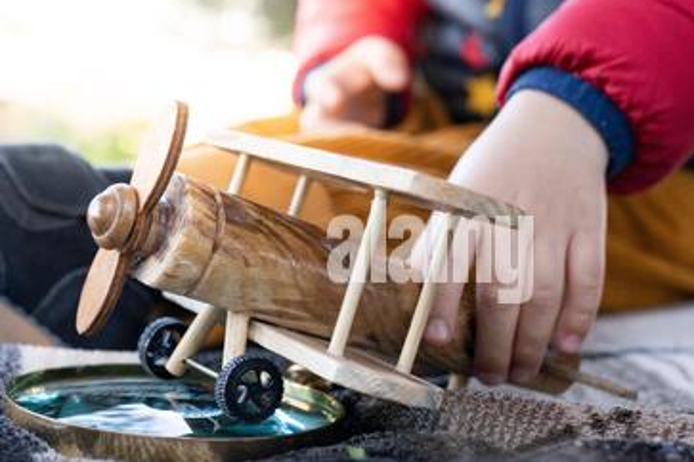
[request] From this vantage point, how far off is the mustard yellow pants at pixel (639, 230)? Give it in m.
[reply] about 0.912 m
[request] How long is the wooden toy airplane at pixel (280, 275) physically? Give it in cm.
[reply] about 17.9 cm
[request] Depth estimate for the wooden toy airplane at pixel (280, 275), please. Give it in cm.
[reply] about 54.7 cm
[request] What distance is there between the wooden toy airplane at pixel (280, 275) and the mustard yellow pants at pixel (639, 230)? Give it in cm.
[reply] about 39.9 cm
